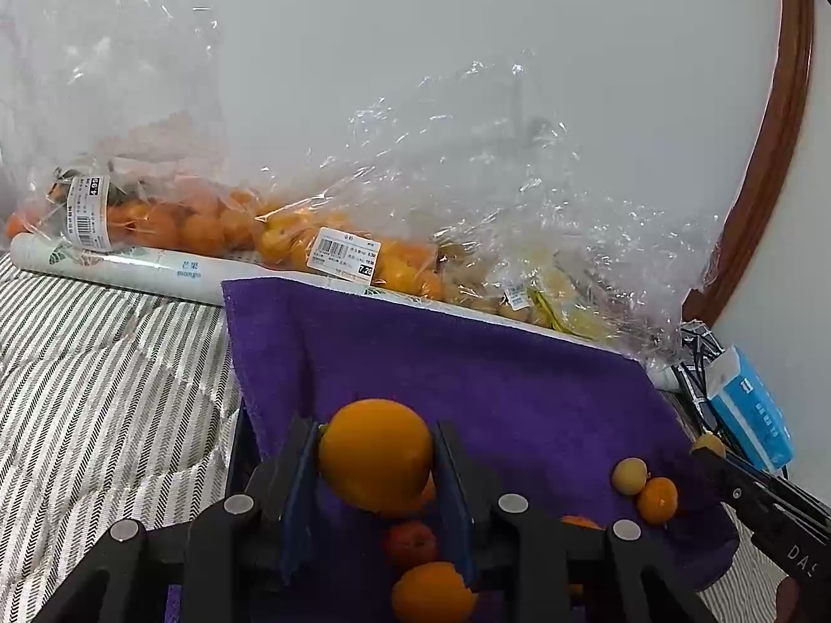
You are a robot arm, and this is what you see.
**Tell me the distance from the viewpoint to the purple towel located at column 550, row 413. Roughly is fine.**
27 centimeters

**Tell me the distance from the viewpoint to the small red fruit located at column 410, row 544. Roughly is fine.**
14 centimeters

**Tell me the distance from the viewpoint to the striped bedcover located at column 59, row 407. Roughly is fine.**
16 centimeters

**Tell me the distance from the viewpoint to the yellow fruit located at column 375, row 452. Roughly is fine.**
10 centimeters

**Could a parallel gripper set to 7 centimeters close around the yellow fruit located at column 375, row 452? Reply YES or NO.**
YES

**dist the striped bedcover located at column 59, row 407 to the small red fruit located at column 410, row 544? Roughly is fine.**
20 centimeters

